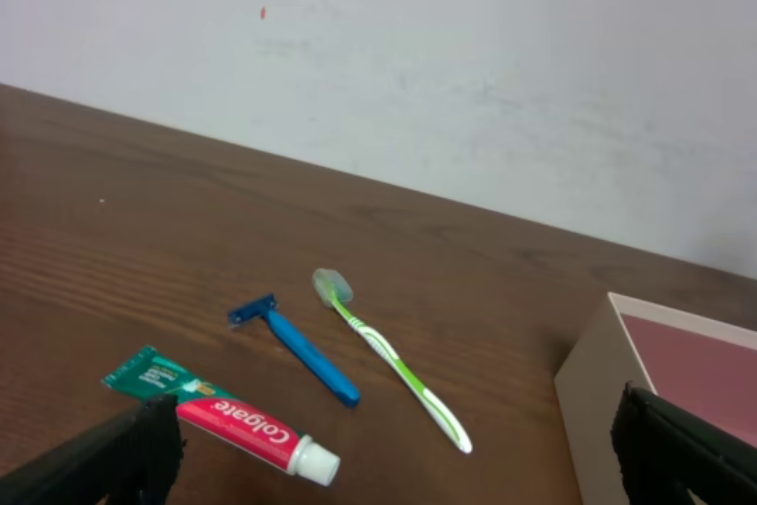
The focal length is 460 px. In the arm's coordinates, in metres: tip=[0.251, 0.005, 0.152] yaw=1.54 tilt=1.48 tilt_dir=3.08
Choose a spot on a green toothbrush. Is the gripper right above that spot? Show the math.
Green toothbrush: pixel (334, 289)
Where the gripper would land: below the picture
Gap right in the picture ≈ -0.006 m
Gap up in the picture ≈ 0.246 m
Picture right, in the arm's axes = (cos(yaw), sin(yaw)) = (cos(1.54), sin(1.54)) = (0.031, 1.000)
Picture up, in the arm's axes = (-sin(yaw), cos(yaw)) = (-1.000, 0.031)
Move = gap right × picture right + gap up × picture up = -0.006 × (0.031, 1.000) + 0.246 × (-1.000, 0.031) = (-0.246, 0.002) m
Goal = tip + move = (0.251, 0.005) + (-0.246, 0.002) = (0.005, 0.007) m
Length of the move = √((-0.246)² + 0.002²) = 0.246 m
Lined up (within 0.02 m)? 0.246 ≥ 0.02, so no
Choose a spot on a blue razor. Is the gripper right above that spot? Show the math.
Blue razor: pixel (262, 307)
Where the gripper would land: below the picture
Gap right in the picture ≈ -0.056 m
Gap up in the picture ≈ 0.208 m
Picture right, in the arm's axes = (cos(yaw), sin(yaw)) = (cos(1.54), sin(1.54)) = (0.031, 1.000)
Picture up, in the arm's axes = (-sin(yaw), cos(yaw)) = (-1.000, 0.031)
Move = gap right × picture right + gap up × picture up = -0.056 × (0.031, 1.000) + 0.208 × (-1.000, 0.031) = (-0.210, -0.050) m
Goal = tip + move = (0.251, 0.005) + (-0.210, -0.050) = (0.041, -0.045) m
Length of the move = √((-0.210)² + (-0.050)²) = 0.216 m
Lined up (within 0.02 m)? 0.216 ≥ 0.02, so no
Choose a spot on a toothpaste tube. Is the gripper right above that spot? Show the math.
Toothpaste tube: pixel (150, 376)
Where the gripper would land: below the picture
Gap right in the picture ≈ -0.105 m
Gap up in the picture ≈ 0.129 m
Picture right, in the arm's axes = (cos(yaw), sin(yaw)) = (cos(1.54), sin(1.54)) = (0.031, 1.000)
Picture up, in the arm's axes = (-sin(yaw), cos(yaw)) = (-1.000, 0.031)
Move = gap right × picture right + gap up × picture up = -0.105 × (0.031, 1.000) + 0.129 × (-1.000, 0.031) = (-0.132, -0.101) m
Goal = tip + move = (0.251, 0.005) + (-0.132, -0.101) = (0.119, -0.096) m
Length of the move = √((-0.132)² + (-0.101)²) = 0.166 m
Lined up (within 0.02 m)? 0.166 ≥ 0.02, so no
